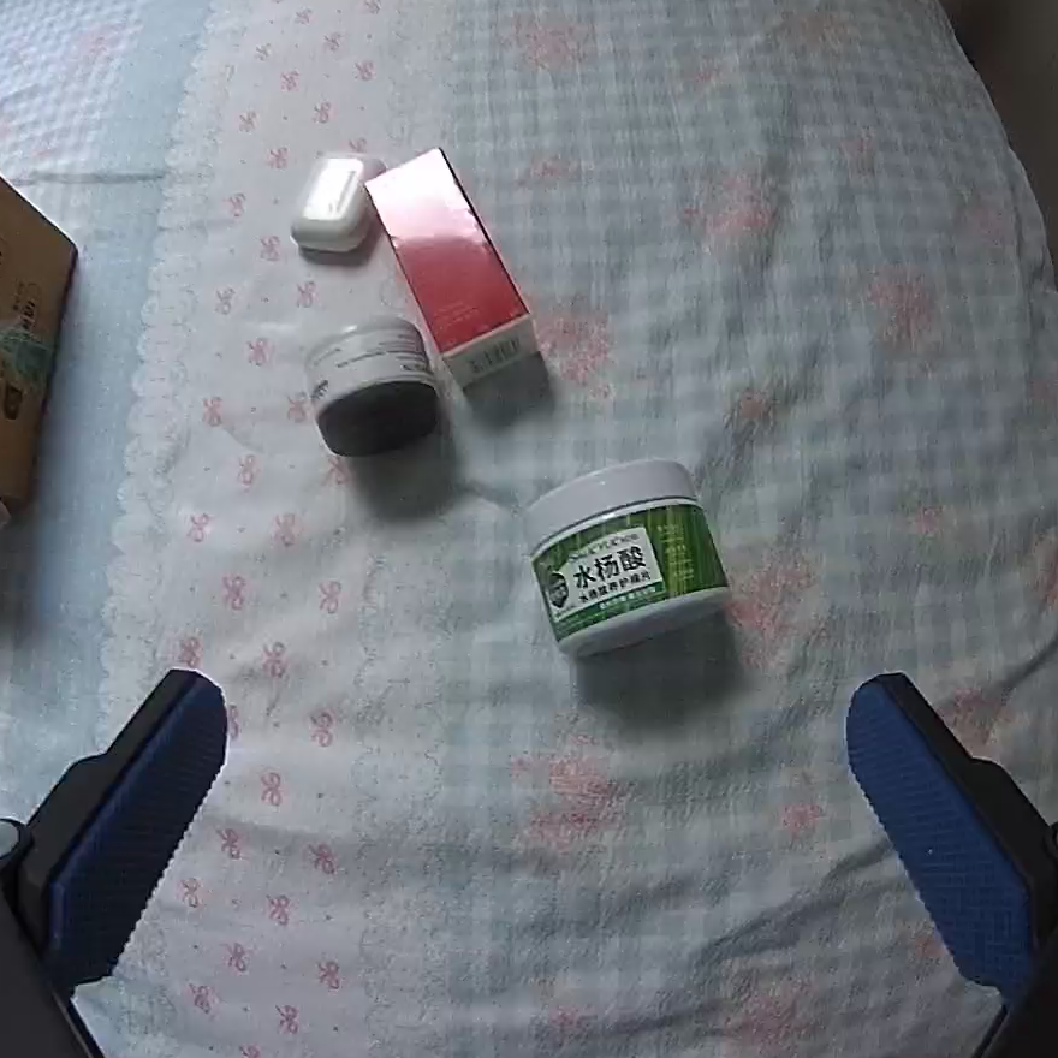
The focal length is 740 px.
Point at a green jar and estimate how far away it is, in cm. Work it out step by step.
Pixel: (629, 572)
Edge pixels: (536, 584), (711, 526)
Size in pixels = √((711 − 536)² + (584 − 526)²) = 184 px
Physical size ≈ 6.7 cm
Depth = focal length × physical size / size in pixels = 740 × 6.7 / 184 = 26.9 cm
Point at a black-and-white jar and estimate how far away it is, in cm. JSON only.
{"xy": [373, 385], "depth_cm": 29.3}
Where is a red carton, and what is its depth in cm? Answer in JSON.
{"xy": [452, 268], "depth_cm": 31.2}
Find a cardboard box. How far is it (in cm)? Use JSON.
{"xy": [4, 322], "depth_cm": 31.7}
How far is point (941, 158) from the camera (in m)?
0.350
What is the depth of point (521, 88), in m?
0.374
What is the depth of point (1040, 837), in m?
0.065
